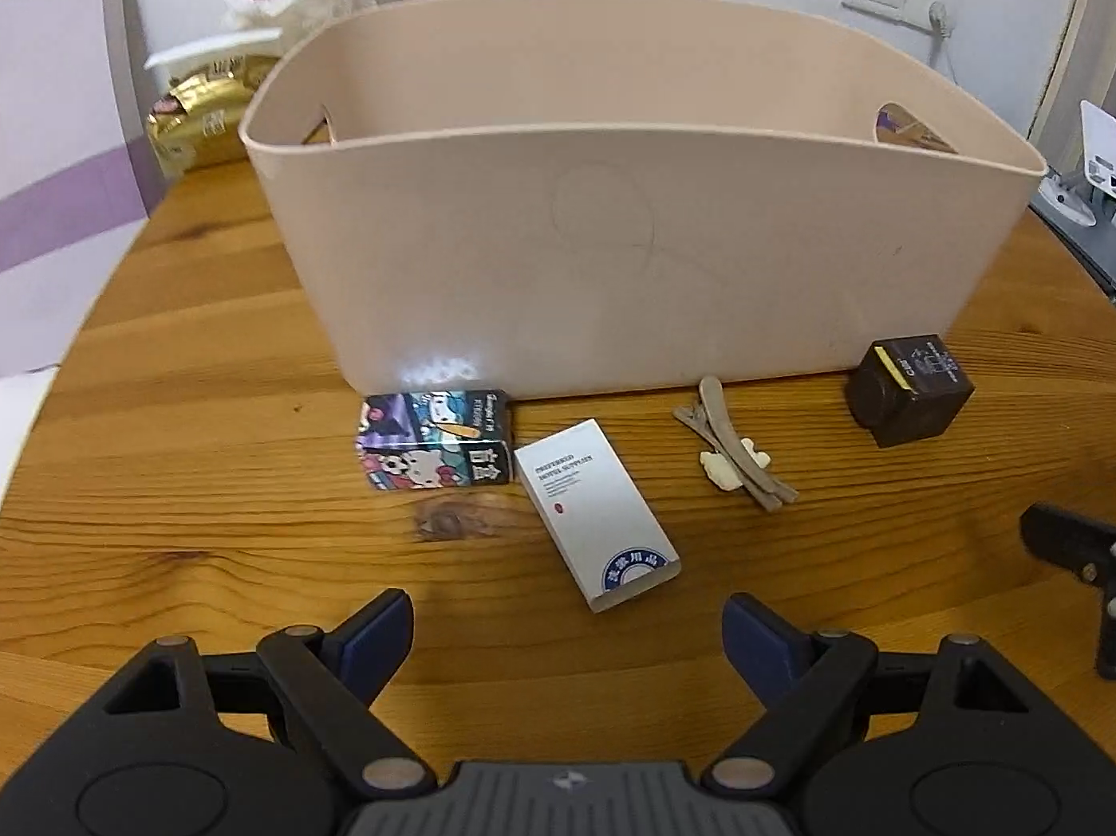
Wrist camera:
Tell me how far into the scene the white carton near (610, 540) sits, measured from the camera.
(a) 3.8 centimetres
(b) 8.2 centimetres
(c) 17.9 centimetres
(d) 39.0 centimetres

(c) 17.9 centimetres

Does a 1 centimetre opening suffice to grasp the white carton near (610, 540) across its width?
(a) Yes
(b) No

(b) No

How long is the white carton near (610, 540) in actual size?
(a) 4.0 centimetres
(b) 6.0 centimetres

(b) 6.0 centimetres

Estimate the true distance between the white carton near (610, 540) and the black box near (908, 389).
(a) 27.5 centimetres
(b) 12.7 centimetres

(b) 12.7 centimetres

